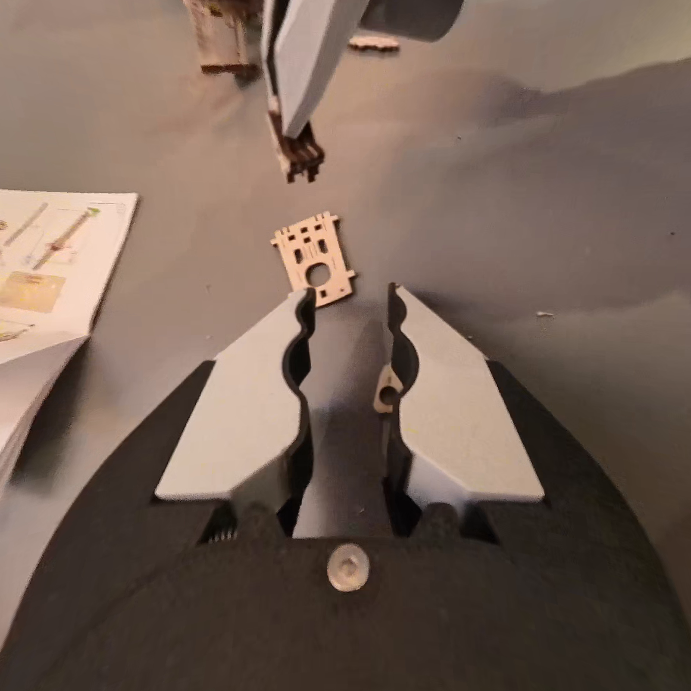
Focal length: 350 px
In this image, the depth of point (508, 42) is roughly 7.0 inches.
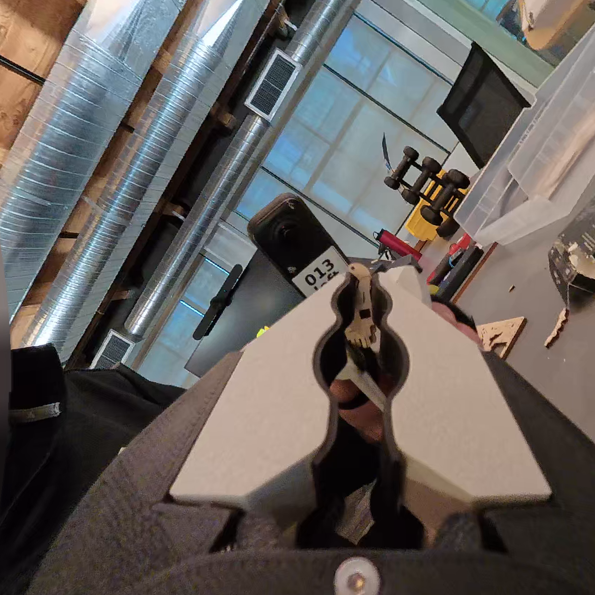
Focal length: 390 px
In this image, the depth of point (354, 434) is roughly 14.1 inches.
